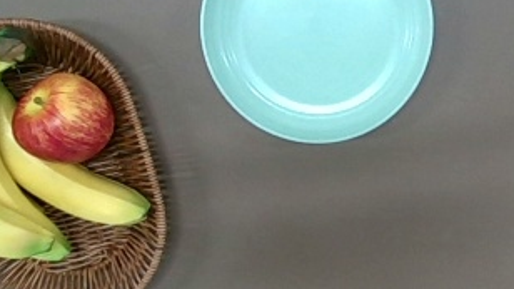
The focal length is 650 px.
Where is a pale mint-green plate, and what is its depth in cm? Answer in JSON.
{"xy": [316, 4], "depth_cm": 56.5}
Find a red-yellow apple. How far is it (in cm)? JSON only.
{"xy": [62, 117], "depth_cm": 51.9}
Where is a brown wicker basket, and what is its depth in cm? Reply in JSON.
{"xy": [110, 264], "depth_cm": 60.5}
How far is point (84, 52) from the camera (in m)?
0.554
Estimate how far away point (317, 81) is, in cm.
57.3
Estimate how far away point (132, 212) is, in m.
0.564
